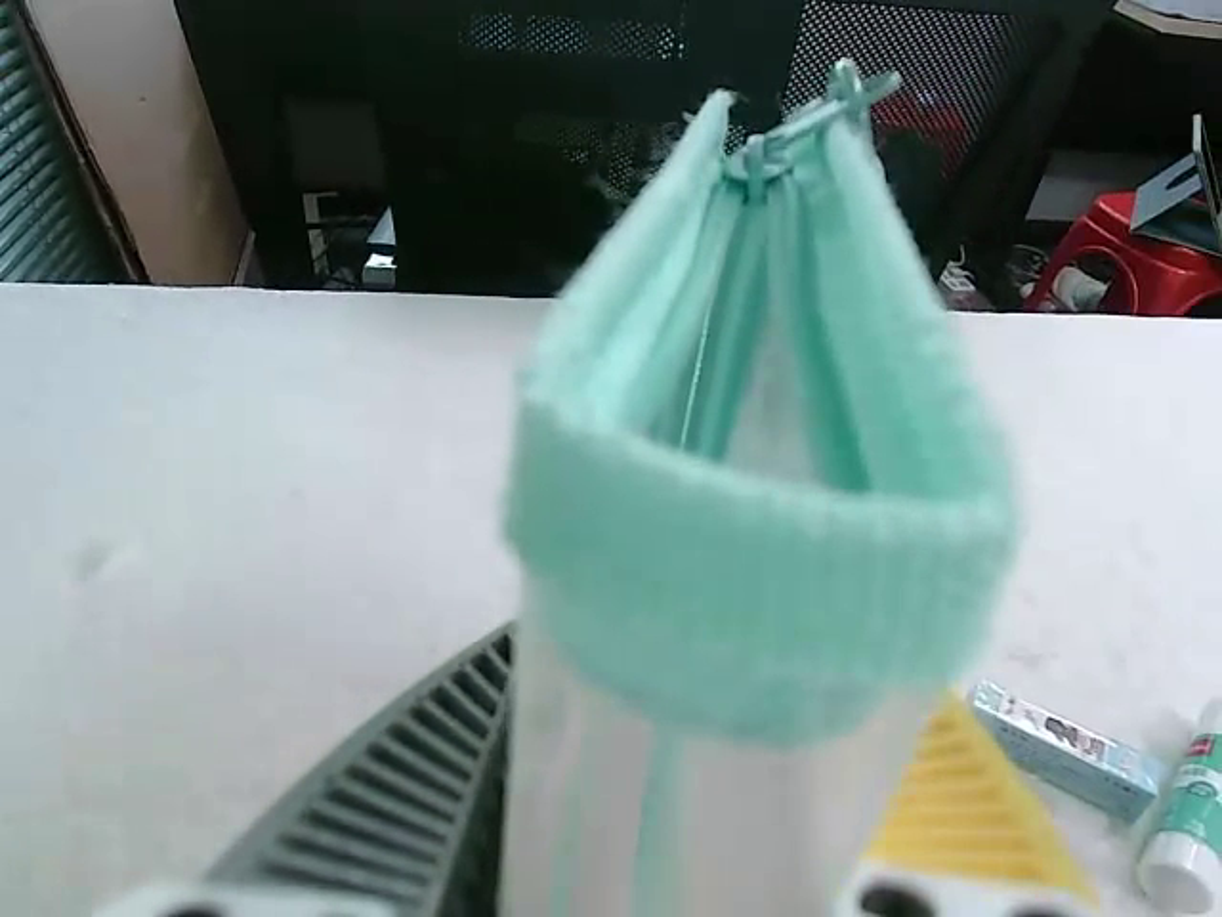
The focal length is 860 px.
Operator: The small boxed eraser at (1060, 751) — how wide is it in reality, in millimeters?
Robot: 20 mm
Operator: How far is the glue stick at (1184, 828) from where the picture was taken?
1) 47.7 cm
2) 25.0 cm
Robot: 2) 25.0 cm
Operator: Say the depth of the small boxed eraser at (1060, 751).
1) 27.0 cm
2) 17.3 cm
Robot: 1) 27.0 cm
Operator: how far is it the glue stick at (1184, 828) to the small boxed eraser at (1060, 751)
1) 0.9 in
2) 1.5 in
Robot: 2) 1.5 in
